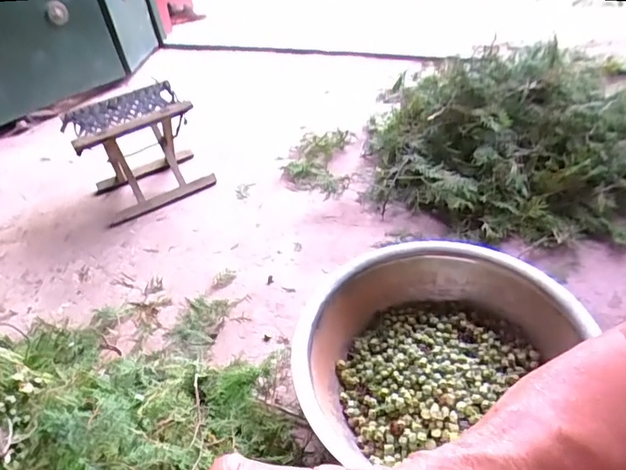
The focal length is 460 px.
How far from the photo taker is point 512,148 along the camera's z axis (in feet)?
3.649

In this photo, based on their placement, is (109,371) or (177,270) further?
(177,270)

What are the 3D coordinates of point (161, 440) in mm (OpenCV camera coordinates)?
(-225, 306, 687)

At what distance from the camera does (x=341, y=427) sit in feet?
2.381

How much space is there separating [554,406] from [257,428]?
1.814 feet

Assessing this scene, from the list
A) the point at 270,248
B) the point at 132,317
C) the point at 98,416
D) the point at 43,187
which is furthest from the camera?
the point at 43,187

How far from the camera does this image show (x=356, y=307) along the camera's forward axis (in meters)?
0.855

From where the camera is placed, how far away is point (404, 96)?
1396mm

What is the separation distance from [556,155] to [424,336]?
0.575 m

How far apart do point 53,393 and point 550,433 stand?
79.7cm

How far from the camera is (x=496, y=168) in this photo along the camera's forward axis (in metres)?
1.061

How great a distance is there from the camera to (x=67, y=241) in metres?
1.220

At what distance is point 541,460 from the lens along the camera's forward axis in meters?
0.226

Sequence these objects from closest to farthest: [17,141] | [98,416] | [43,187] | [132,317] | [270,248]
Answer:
[98,416]
[132,317]
[270,248]
[43,187]
[17,141]

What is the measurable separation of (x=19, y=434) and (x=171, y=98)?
0.861 meters

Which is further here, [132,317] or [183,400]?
[132,317]

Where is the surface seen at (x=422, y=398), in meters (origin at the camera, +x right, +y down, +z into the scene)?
(0.171, 0.256, 0.725)

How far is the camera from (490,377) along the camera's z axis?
0.740 metres

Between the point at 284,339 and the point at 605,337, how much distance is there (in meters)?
0.679

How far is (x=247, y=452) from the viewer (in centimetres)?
69.8

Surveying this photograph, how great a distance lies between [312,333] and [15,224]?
1.026m

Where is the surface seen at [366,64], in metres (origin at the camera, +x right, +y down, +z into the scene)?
(0.231, -0.732, 1.989)

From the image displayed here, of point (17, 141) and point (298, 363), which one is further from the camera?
point (17, 141)
